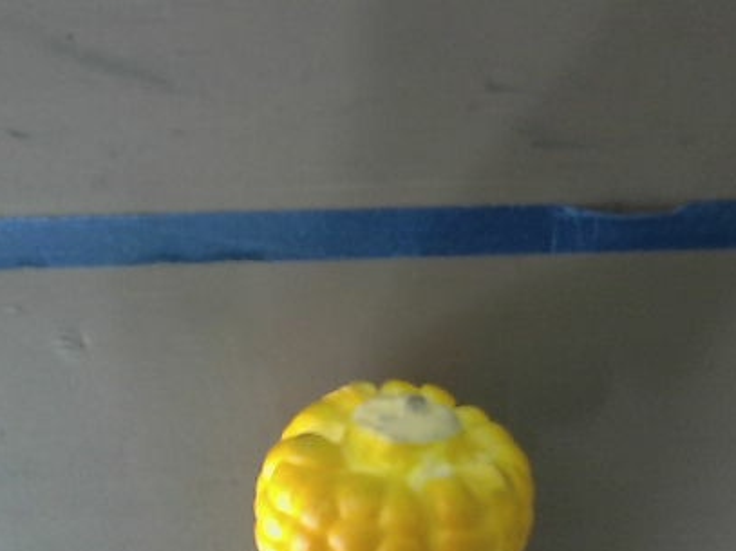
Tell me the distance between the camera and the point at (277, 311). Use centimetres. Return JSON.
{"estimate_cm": 15.9}
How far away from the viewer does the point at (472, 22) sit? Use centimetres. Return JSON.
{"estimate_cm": 14.4}
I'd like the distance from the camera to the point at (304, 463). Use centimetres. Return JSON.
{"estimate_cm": 13.3}
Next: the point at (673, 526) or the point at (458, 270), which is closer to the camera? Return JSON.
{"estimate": "point at (458, 270)"}
